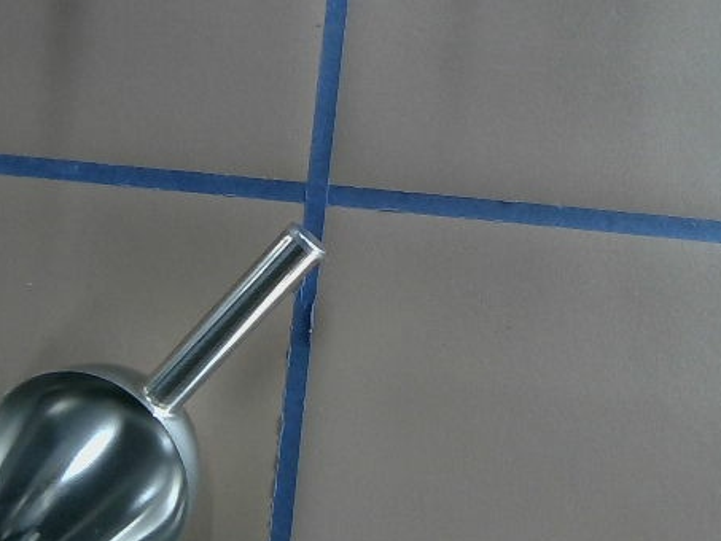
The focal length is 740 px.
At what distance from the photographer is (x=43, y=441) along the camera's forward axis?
31.6cm

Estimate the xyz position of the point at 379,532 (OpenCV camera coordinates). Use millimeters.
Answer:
(9, 123, 348)

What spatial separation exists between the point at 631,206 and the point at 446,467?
149 mm

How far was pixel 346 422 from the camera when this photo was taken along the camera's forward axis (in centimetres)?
34.8

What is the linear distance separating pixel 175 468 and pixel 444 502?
0.408 ft

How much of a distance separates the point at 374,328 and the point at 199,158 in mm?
117

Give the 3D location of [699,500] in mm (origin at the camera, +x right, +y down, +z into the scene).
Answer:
(156, 106, 342)

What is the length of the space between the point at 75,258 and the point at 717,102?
0.311 meters

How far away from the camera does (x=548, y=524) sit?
1.131ft

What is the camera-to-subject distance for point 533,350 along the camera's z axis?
1.131 feet

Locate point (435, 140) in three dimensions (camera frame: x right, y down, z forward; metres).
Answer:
(0.035, -0.061, 0.346)

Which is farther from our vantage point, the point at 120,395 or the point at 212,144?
the point at 212,144

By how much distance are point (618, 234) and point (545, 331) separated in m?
0.056

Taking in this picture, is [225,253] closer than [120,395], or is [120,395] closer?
[120,395]

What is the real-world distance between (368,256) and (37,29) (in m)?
0.196

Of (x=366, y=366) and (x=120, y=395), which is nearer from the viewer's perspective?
(x=120, y=395)

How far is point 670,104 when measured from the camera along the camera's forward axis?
34.1 cm

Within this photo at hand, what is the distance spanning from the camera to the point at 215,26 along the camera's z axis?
13.79 inches

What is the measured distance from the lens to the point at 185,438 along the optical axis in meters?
0.311

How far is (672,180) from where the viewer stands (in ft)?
1.121

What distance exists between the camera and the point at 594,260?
0.343 metres
